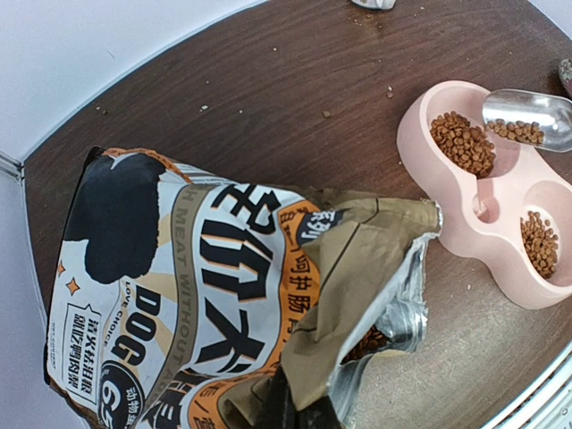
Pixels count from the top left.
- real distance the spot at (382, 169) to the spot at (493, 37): 36.6 centimeters
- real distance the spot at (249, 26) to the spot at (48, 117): 40.3 centimeters
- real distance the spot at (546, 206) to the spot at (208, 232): 38.5 centimeters
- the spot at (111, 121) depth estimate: 39.8 centimeters
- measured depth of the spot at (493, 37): 37.7 centimeters
